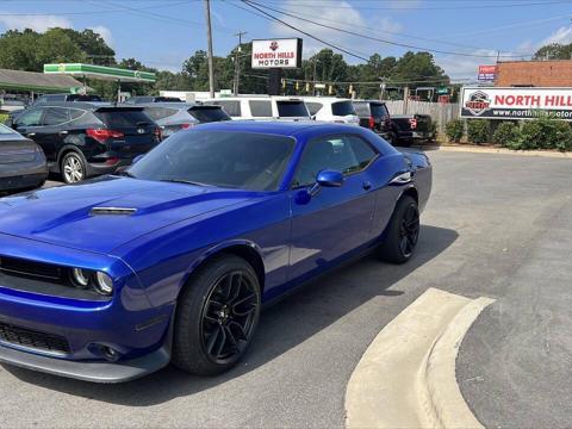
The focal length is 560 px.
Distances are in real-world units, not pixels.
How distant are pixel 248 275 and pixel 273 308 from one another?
112 cm

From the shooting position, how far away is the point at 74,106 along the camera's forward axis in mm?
10889

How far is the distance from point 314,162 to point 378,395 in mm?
1980

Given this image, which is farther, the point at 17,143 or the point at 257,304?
the point at 17,143

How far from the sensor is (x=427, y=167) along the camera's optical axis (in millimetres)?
6648

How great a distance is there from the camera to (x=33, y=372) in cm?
343

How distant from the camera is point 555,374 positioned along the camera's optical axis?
135 inches

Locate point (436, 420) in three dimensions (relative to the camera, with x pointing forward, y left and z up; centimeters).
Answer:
(290, -78, -106)

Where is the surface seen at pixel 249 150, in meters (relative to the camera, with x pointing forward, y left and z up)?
(4.46, 0.29, 0.51)

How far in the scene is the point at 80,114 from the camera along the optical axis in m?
10.6

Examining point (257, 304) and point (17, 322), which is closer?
point (17, 322)

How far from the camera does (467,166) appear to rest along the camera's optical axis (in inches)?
628

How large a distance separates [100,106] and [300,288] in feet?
25.1

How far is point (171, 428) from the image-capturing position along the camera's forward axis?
9.48 ft

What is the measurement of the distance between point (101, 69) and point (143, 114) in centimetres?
7157

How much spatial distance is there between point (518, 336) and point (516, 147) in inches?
736

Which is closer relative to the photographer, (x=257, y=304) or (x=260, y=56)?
(x=257, y=304)

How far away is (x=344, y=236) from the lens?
15.5 ft

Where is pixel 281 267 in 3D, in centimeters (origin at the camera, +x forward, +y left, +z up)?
(392, 3, -37)

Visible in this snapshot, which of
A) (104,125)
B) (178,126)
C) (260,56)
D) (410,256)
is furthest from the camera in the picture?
(260,56)

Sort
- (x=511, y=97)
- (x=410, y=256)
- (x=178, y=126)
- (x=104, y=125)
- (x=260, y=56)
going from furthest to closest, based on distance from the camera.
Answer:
1. (x=260, y=56)
2. (x=511, y=97)
3. (x=178, y=126)
4. (x=104, y=125)
5. (x=410, y=256)

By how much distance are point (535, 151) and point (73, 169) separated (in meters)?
16.6

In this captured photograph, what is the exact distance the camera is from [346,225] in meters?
4.72
